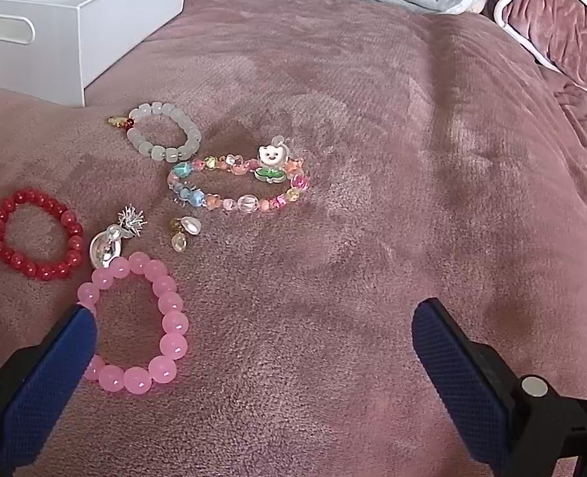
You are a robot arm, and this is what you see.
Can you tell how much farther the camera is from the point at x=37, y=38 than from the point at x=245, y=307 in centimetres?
about 6.4 centimeters
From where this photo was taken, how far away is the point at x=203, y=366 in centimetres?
about 16.1 centimeters
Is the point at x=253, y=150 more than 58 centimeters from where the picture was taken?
no
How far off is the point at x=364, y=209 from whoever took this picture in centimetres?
about 24.4 centimeters
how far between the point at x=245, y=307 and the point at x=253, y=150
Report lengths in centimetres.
about 13.0 centimeters
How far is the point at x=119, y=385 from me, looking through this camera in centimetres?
about 14.8 centimeters
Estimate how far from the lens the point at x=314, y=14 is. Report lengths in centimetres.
about 48.9 centimeters
